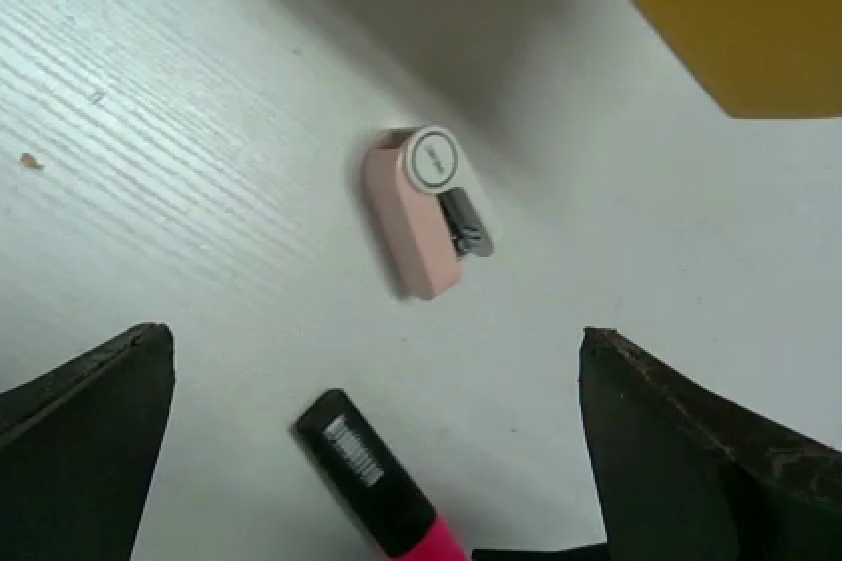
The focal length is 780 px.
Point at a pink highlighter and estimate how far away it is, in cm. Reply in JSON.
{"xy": [347, 448], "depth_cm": 30.1}
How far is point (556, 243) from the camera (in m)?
0.374
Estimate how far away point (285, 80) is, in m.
0.288
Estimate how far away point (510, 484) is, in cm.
36.9
